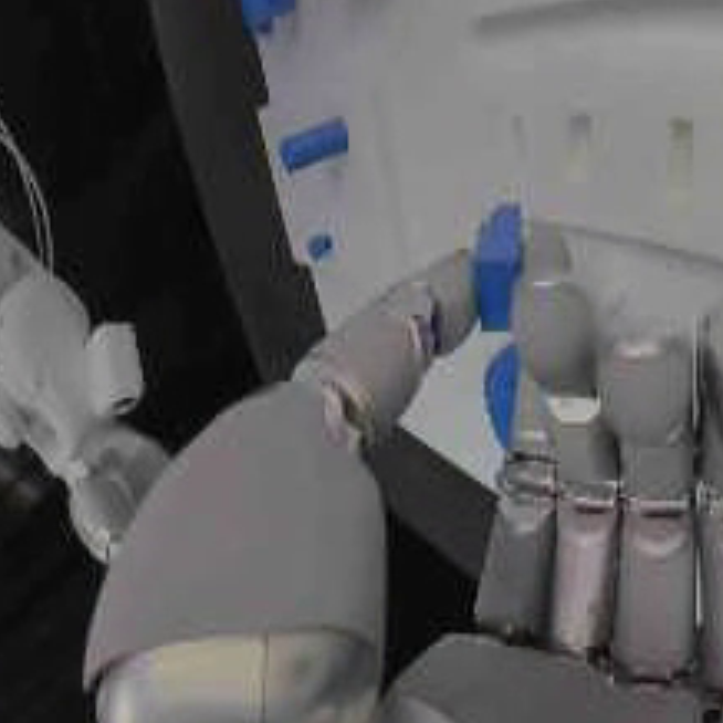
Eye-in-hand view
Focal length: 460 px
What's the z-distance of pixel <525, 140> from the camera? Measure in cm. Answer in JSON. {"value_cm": 15.8}
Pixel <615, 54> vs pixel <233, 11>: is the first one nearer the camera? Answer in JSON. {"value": true}
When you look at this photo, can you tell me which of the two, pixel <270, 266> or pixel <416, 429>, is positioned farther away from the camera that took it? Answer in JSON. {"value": "pixel <270, 266>"}
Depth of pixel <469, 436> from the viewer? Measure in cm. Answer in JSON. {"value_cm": 29.4}
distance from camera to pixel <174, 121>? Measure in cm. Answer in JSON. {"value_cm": 62.2}
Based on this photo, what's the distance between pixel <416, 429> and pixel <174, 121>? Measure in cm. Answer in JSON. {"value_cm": 53.3}
